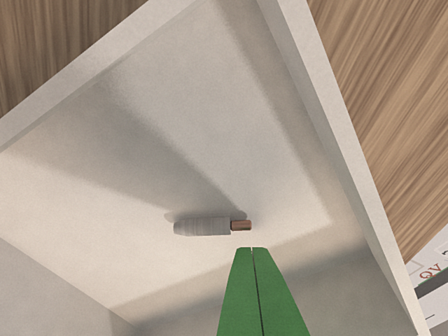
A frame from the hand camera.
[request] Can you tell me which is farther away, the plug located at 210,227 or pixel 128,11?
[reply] The plug located at 210,227
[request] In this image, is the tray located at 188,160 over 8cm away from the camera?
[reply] Yes
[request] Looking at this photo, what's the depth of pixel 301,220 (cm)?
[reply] 14.1cm
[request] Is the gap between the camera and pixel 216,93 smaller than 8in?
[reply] Yes
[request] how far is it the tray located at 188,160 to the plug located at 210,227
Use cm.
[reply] 3.7cm
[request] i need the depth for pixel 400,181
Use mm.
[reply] 130mm
